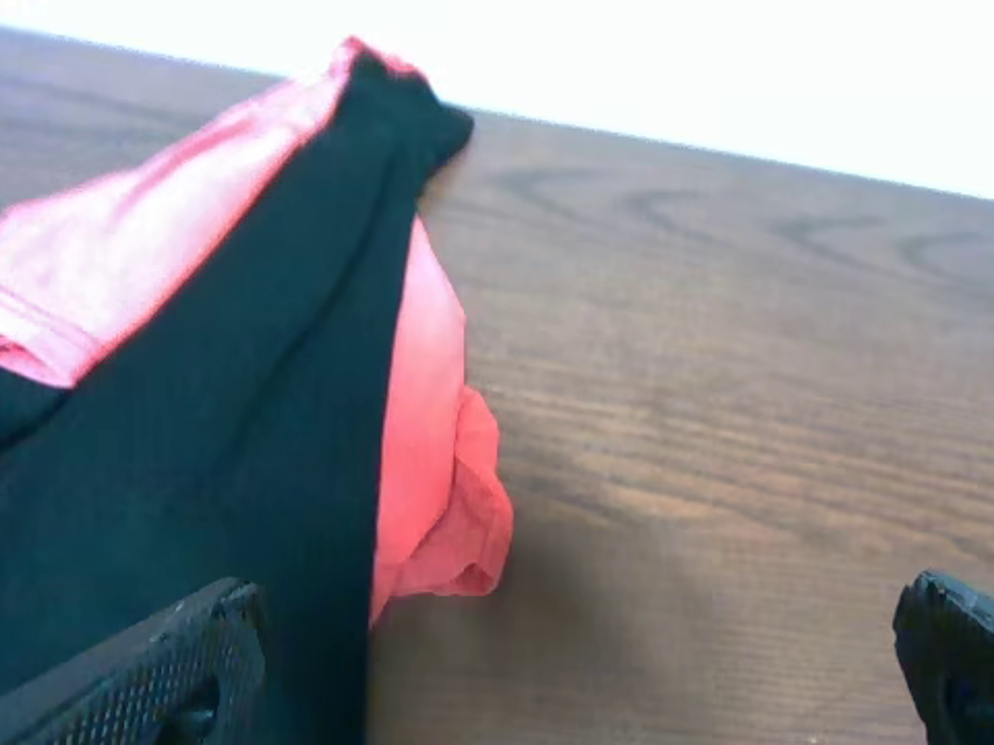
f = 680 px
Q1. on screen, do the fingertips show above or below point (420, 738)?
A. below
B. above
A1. B.

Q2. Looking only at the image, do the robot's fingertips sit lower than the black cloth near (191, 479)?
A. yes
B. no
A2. A.

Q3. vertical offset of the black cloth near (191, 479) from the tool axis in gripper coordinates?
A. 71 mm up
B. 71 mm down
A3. B.

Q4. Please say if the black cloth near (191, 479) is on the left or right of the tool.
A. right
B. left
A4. B.

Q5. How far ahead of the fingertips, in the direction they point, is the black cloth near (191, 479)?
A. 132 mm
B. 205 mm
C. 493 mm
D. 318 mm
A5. A.

